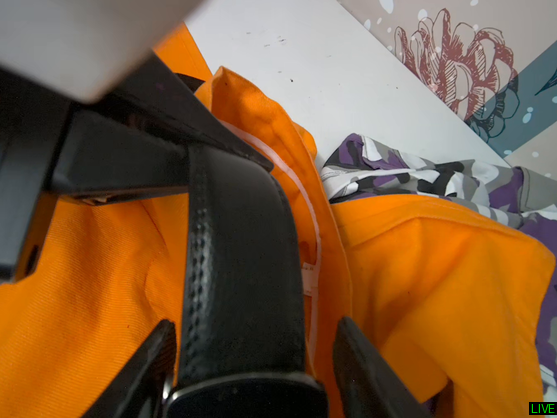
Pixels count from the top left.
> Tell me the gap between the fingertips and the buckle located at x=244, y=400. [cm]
2.9
